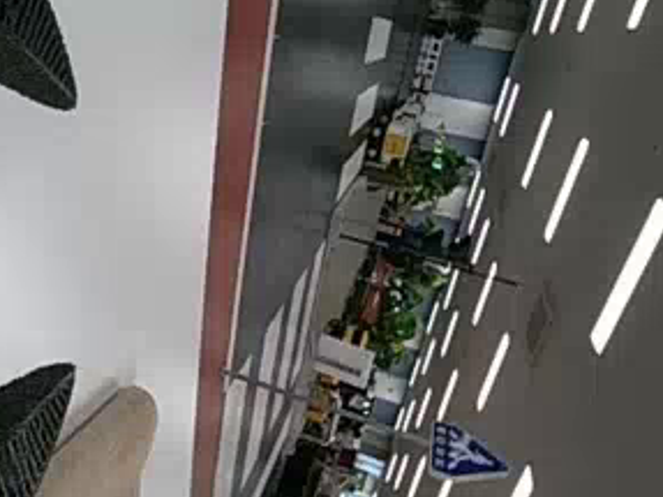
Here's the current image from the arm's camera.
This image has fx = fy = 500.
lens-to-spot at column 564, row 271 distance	5.3 metres.
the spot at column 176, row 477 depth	0.7 metres.
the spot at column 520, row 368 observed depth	5.8 metres.
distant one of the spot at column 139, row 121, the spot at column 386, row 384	The spot at column 386, row 384.
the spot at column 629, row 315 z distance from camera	3.8 metres.
